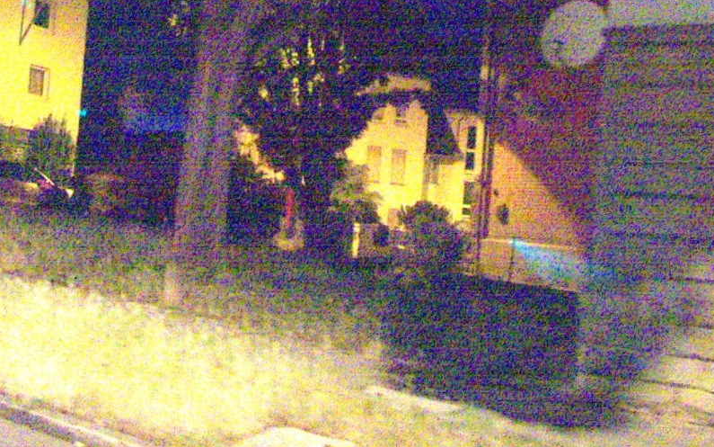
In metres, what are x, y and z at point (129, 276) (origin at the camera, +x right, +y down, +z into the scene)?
(-2.78, 0.63, 10.60)

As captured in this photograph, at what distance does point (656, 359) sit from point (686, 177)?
1373 millimetres

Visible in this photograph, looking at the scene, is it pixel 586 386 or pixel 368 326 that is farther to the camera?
pixel 368 326

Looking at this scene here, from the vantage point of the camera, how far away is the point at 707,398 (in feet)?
23.3

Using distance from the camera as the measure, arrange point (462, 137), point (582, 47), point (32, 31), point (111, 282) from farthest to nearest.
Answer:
point (462, 137) > point (32, 31) > point (111, 282) > point (582, 47)

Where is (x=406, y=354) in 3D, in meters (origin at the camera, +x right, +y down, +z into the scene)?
(0.44, 1.19, 8.59)

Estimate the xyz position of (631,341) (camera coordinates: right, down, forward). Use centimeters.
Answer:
(211, 88, 730)

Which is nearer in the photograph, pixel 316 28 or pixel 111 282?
pixel 111 282

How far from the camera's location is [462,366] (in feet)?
26.9

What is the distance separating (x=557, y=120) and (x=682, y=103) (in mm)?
13801

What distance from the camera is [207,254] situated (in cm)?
1168

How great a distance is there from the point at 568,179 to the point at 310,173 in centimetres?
615

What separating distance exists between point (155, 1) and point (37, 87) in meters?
15.5

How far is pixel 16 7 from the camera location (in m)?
33.1

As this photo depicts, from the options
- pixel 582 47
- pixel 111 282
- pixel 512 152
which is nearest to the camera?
pixel 582 47

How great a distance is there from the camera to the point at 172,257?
1146 cm

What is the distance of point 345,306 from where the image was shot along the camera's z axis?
34.4ft

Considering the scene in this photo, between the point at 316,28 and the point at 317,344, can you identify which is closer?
the point at 317,344

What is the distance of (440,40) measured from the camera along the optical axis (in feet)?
164

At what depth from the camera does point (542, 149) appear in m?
21.2

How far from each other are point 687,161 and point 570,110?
13591 mm

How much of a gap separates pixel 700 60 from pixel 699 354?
7.10ft

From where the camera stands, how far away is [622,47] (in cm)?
744
